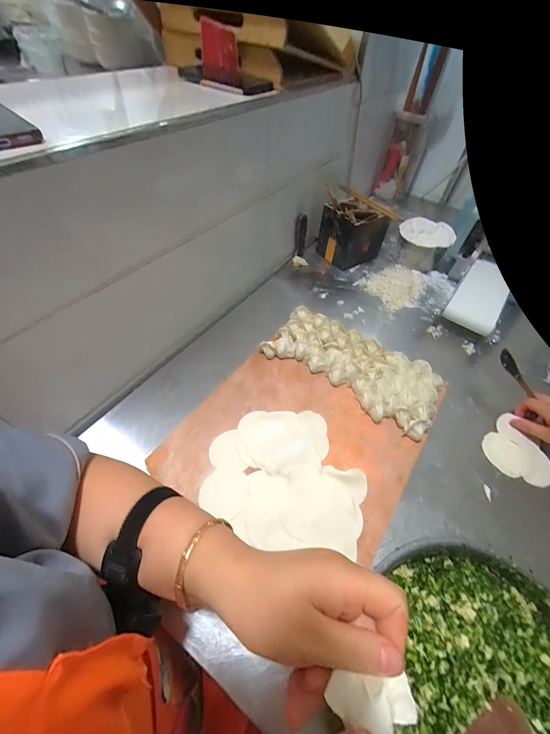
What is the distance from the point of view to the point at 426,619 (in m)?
0.327

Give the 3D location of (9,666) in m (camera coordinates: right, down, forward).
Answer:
(-0.134, 0.151, 0.146)

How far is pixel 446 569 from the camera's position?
1.177 feet

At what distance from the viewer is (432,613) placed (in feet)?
1.090

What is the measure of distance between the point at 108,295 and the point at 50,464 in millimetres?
255

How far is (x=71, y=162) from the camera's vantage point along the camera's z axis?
0.310m

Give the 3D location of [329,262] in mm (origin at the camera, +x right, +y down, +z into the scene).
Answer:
(158, -306, 842)

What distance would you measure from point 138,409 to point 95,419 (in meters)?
0.072

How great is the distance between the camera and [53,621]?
0.548ft

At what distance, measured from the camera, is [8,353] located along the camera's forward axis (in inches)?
15.47

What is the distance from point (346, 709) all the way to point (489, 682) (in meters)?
0.283

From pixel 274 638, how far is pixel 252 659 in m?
0.244

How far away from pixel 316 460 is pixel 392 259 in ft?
2.287

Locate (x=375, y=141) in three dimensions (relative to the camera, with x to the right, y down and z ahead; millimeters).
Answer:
(359, -802, 1026)

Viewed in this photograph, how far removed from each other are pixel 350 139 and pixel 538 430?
835 millimetres

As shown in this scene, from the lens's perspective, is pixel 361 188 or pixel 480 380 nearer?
pixel 480 380

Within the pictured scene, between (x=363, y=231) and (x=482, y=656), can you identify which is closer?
(x=482, y=656)

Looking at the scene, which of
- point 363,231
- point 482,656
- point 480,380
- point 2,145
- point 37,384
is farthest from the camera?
point 363,231

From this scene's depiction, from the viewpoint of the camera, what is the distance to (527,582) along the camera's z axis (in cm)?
33.2

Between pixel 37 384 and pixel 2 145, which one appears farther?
pixel 37 384

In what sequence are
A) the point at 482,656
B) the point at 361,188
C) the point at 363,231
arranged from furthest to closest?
the point at 361,188 > the point at 363,231 > the point at 482,656

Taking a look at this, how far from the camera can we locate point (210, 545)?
0.734 feet

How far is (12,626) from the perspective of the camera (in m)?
0.150
